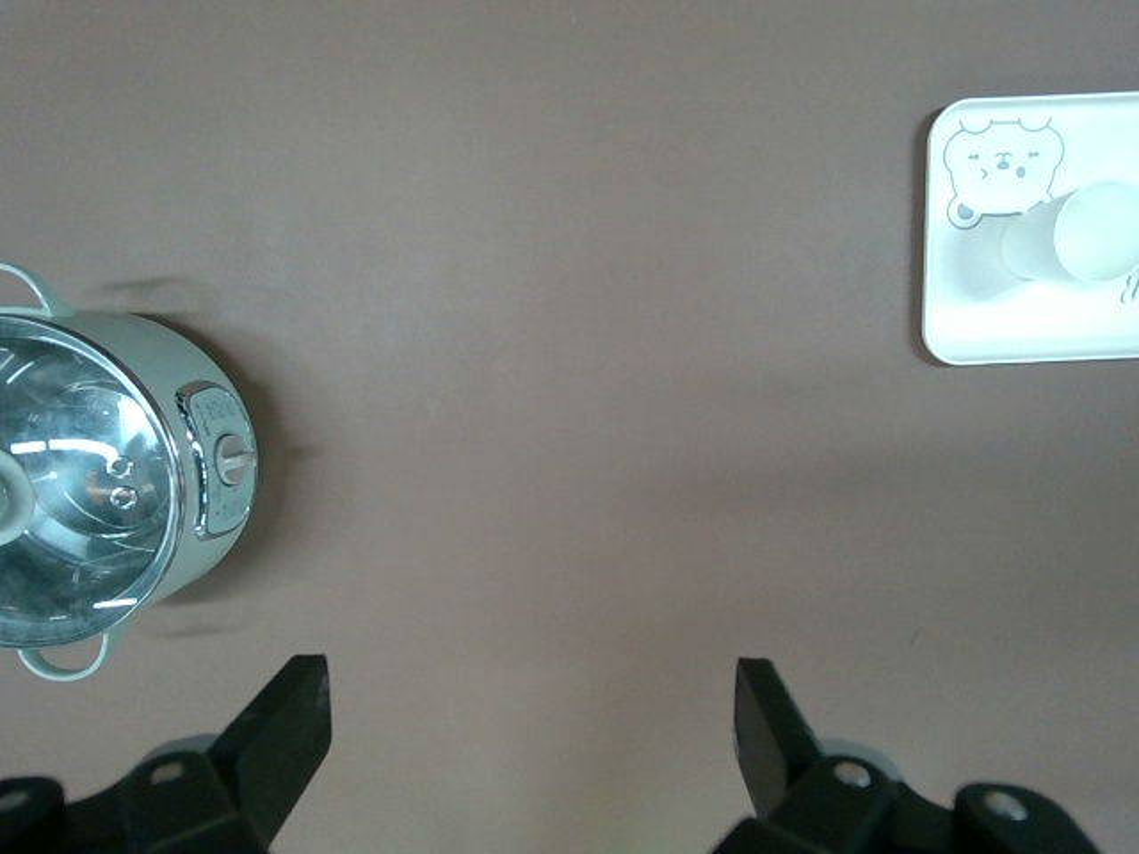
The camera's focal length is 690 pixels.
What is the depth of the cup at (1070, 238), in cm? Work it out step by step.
Real size ≈ 6.4 cm
Opposite edges: (1070, 193), (1070, 280)
Size in pixels = 280 - 193 = 87 px
Depth = focal length * real size / size in pixels = 690 * 6.4 / 87 = 50.8 cm
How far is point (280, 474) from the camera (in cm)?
62.2
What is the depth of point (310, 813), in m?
0.67
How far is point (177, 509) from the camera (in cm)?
49.0
